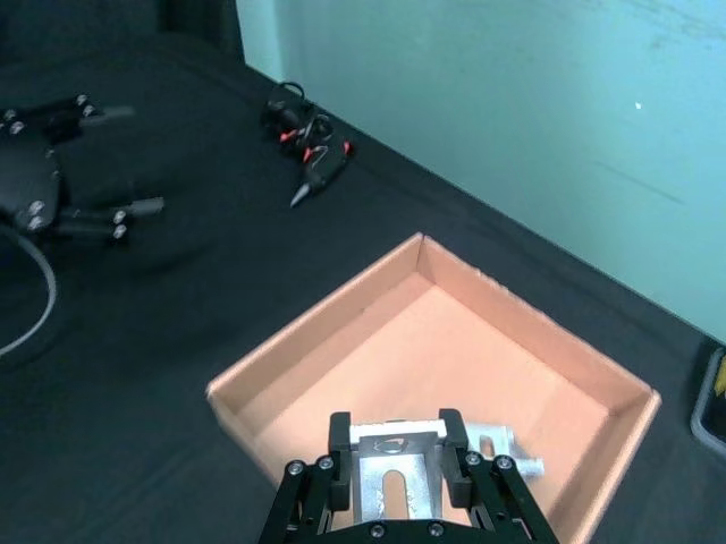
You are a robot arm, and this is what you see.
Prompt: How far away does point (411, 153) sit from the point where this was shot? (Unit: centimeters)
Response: 88.5cm

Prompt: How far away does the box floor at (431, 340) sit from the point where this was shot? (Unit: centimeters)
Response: 34.1cm

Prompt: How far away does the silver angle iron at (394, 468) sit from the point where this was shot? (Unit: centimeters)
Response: 15.3cm

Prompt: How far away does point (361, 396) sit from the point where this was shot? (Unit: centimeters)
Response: 30.5cm

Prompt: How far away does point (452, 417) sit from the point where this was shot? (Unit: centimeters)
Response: 15.4cm

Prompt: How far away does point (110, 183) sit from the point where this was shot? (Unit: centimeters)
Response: 43.5cm

